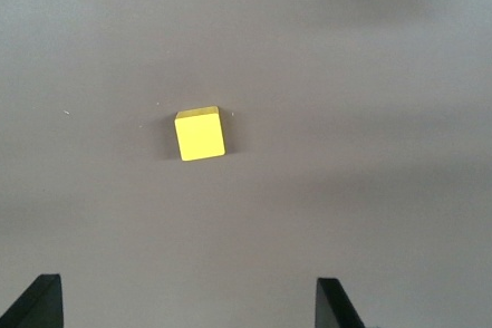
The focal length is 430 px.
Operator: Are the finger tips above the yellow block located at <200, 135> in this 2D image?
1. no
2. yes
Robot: 1
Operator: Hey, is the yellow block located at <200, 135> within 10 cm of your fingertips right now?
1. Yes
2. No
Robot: 2
